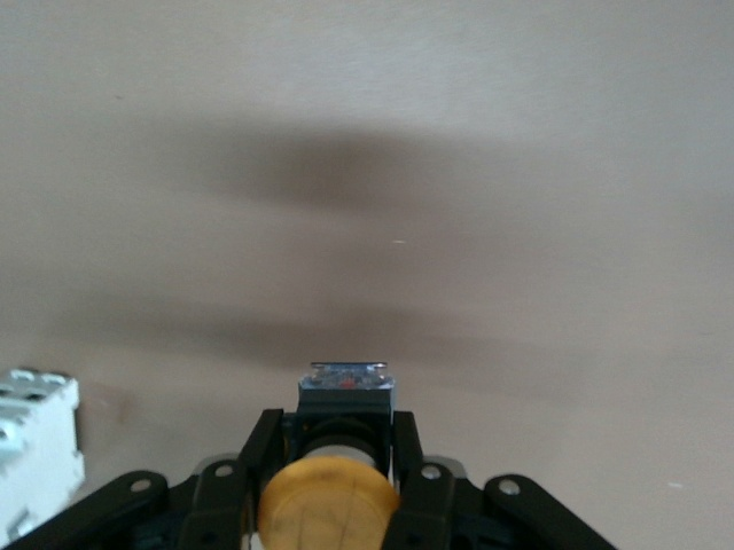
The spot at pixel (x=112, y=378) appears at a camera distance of 248 mm.
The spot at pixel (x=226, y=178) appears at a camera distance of 214 mm.
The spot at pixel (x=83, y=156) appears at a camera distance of 210 mm.
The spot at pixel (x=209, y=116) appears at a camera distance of 205 mm.
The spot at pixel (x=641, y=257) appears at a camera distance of 229 mm.
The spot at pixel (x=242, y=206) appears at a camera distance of 219 mm.
